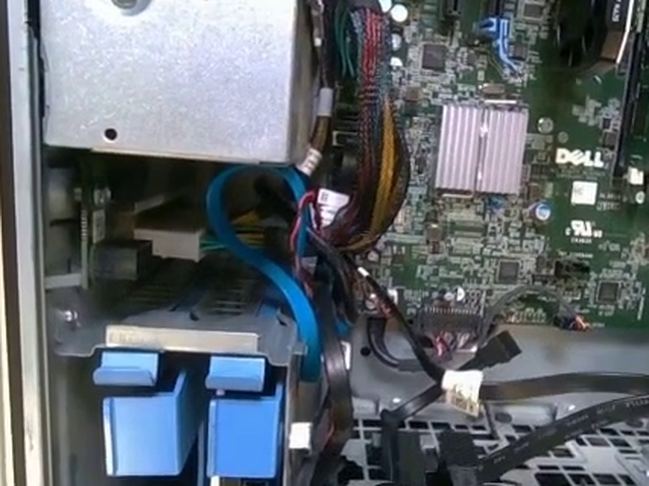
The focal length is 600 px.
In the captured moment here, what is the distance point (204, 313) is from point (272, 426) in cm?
4.3

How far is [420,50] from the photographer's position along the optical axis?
11.54 inches

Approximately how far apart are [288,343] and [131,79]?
9.2 centimetres

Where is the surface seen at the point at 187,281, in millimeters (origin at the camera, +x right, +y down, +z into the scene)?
(-52, 15, 236)

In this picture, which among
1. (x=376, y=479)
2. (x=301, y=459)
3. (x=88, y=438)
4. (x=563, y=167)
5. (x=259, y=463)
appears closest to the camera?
(x=259, y=463)

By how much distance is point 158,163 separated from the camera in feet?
0.72

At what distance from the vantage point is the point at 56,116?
6.27 inches

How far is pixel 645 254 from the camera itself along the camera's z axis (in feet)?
1.02

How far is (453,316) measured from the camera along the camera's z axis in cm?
31.5

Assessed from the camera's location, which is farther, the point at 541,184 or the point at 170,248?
the point at 541,184

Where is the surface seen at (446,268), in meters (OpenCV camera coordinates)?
(0.065, 0.013, 0.313)

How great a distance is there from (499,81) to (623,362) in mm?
180

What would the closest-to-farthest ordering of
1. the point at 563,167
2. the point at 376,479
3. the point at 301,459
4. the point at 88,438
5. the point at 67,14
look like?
the point at 67,14, the point at 88,438, the point at 301,459, the point at 376,479, the point at 563,167

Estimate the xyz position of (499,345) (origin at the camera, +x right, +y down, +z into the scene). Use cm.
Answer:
(8.8, 5.2, 29.4)

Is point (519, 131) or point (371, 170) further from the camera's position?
point (519, 131)

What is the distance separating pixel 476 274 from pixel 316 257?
0.374ft

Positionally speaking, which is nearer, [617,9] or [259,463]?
[259,463]

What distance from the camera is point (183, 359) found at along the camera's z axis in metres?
0.20

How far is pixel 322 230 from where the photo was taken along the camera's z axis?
25.6cm

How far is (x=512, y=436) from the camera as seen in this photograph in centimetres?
32.1

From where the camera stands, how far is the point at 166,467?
7.33 inches

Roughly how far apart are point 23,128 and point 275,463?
0.390 feet

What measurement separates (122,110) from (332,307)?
0.360ft
